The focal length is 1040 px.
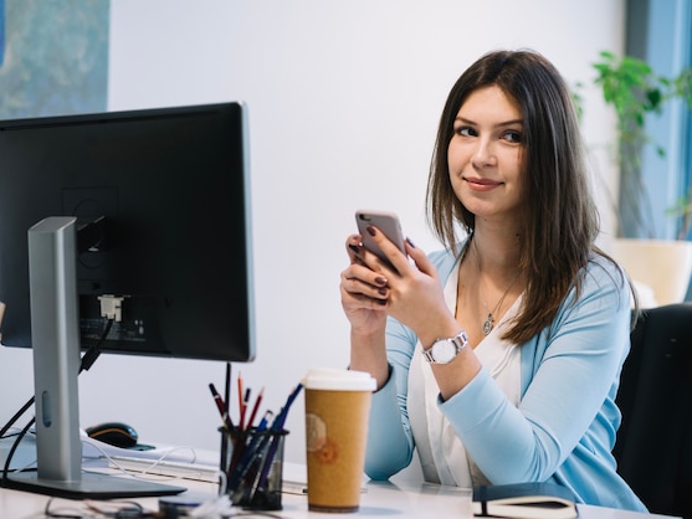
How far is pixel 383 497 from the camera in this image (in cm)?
137

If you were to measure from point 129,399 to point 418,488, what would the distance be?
1.03 meters

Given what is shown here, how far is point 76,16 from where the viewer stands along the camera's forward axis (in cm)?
214

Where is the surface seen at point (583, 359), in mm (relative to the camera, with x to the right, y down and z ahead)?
(352, 148, 1535)

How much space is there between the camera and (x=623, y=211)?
403 centimetres

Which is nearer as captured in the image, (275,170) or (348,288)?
(348,288)

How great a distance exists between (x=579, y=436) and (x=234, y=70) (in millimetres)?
1404

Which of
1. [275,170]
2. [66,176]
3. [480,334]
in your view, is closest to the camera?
[66,176]

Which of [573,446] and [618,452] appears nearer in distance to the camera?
[573,446]

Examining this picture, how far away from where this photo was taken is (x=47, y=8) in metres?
2.08

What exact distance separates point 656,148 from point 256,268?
75.8 inches

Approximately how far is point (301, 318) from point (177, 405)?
18.0 inches

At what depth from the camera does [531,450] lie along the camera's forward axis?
1429 mm

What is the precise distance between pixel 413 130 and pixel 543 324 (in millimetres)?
1545

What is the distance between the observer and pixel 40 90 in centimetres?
208

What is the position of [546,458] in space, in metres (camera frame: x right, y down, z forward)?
(0.28, 0.28, 1.46)

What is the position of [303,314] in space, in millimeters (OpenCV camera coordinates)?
(-113, 148, 2764)

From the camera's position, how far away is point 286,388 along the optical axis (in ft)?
8.94

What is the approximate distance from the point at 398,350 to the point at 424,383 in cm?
10

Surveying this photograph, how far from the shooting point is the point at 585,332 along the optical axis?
61.4 inches

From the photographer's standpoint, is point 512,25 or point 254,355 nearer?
point 254,355

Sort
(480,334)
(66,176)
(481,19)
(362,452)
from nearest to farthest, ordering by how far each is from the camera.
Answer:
1. (362,452)
2. (66,176)
3. (480,334)
4. (481,19)

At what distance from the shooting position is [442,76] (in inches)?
124
